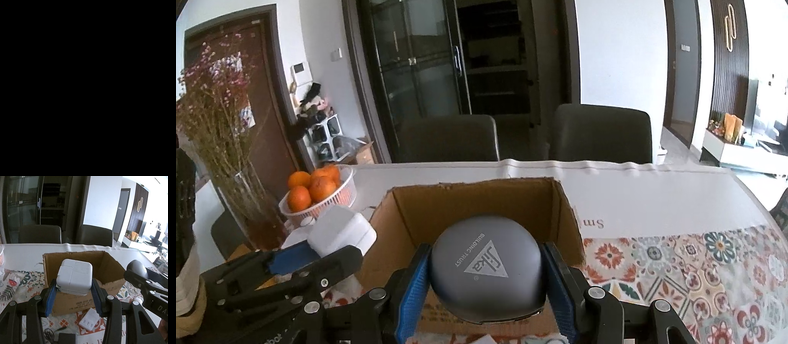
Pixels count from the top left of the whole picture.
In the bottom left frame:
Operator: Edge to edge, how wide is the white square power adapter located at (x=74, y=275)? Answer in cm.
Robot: ~4.2 cm
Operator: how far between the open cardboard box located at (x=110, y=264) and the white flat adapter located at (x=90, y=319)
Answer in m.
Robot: ~0.206 m
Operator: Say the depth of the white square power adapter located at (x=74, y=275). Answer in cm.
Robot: ~10.5 cm
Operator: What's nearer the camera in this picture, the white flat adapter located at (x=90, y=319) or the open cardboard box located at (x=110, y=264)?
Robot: the white flat adapter
